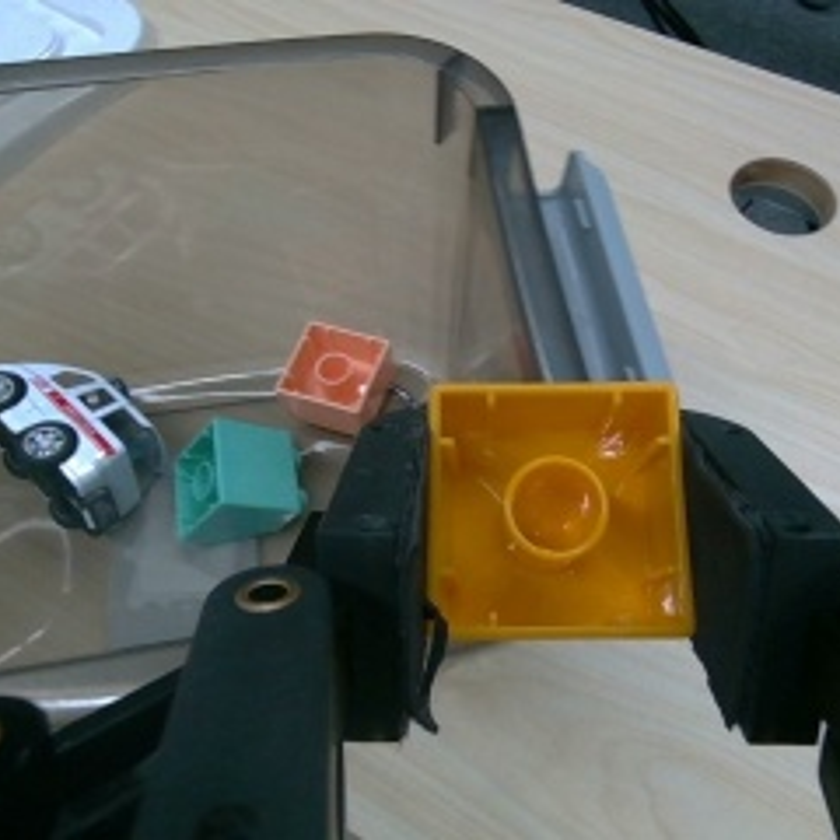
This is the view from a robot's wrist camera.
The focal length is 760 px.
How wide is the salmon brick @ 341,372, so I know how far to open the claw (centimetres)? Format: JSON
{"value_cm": 3.6}
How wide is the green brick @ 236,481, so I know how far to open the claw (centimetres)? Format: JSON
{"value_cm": 4.3}
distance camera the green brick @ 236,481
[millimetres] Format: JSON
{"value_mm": 247}
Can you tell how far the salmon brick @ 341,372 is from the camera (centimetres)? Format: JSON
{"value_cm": 27.9}
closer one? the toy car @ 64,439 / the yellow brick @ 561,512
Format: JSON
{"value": "yellow brick"}
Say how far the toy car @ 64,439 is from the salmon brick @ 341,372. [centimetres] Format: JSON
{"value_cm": 9.3}
